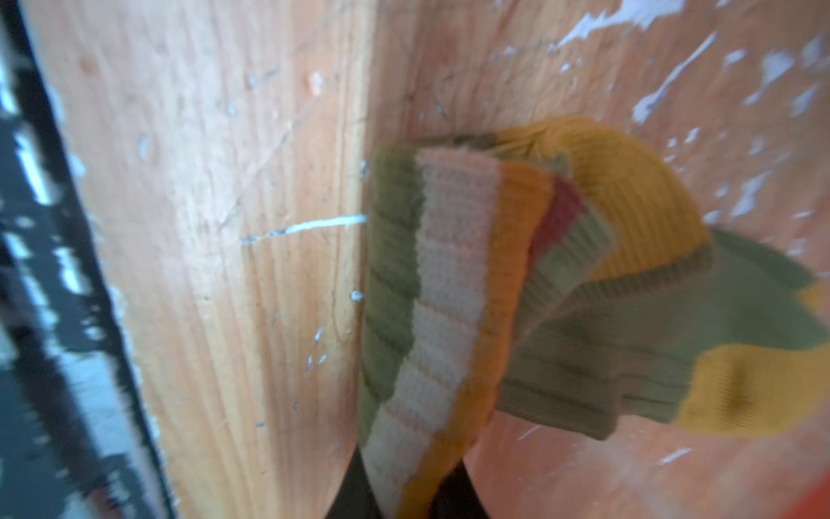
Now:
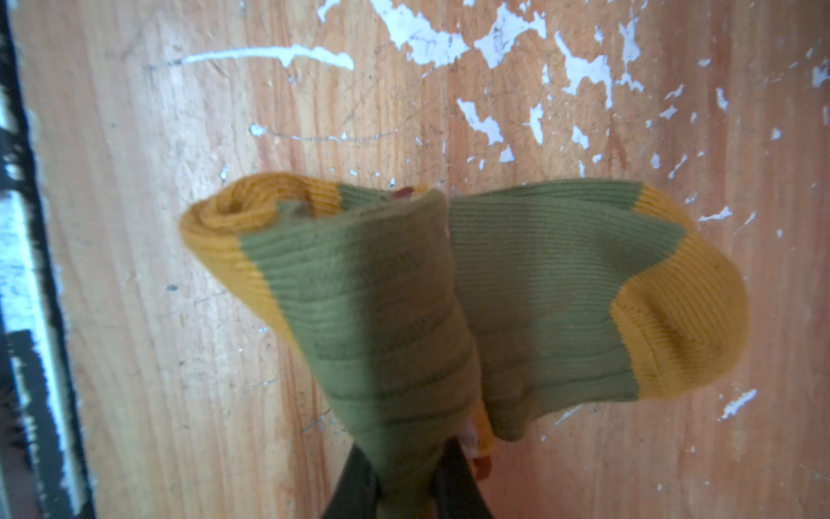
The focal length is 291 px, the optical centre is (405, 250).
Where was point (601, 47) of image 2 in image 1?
[718, 202]
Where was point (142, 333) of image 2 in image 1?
[230, 456]
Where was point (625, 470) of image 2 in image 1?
[576, 498]
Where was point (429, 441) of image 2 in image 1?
moved
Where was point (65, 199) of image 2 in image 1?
[157, 365]
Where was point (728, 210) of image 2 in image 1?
hidden
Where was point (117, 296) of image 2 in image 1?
[209, 434]
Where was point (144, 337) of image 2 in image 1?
[232, 459]
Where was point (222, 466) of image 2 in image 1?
out of view
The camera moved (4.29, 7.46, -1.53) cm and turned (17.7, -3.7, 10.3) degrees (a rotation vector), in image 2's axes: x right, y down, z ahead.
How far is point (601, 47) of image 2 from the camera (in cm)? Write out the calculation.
Match in image 1: (718, 202)
Lens distortion: small, but non-square pixels can throw off triangulation
Estimated depth ≈ 12.2 cm
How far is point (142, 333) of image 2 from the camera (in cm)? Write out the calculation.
Match in image 1: (230, 456)
Lens distortion: small, but non-square pixels can throw off triangulation
Estimated depth ≈ 8.8 cm
